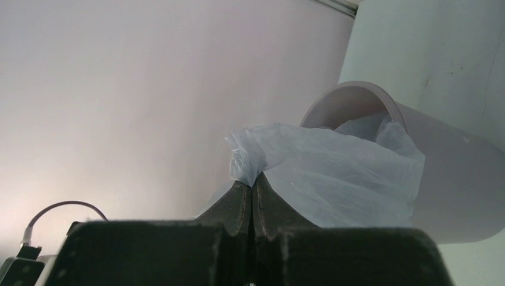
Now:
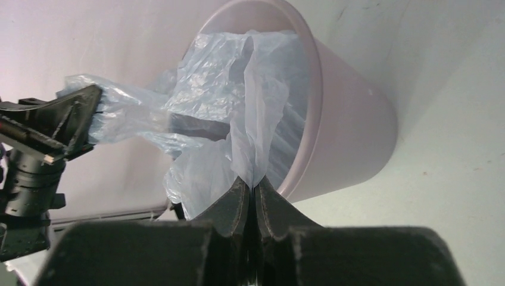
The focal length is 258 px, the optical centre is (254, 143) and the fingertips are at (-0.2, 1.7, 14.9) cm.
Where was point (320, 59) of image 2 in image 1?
[403, 118]
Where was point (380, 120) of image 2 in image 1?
[488, 164]
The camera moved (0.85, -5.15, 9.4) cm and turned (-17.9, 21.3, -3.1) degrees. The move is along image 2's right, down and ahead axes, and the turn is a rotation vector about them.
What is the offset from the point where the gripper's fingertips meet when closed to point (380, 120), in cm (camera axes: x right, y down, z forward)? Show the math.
Match in image 1: (488, 164)
Lens distortion: small
Corrected for the turn = (488, 164) rotated by (17.9, -21.3, 3.1) degrees = (355, 94)
Disparity in y = 94 − 120 = -26 px
Pixels from centre = 94 − 143 = -49 px
Depth = (focal length × move down − pixels from centre × move ahead) / disparity = (258 × (-5.15) − (-49) × 9.4) / (-26) = (-1328.7 − (-460.6)) / (-26) = -868.1 / (-26) = 33.4 cm
Right of the camera ≈ 16.5 cm
Down from the camera ≈ -3.0 cm
Offset = (right, down, depth) − fingertips = (16.5, -3.0, 33.4) − (-0.2, 1.7, 14.9) = (16.7, -4.7, 18.5) cm
Would the fingertips close on that exact spot? no
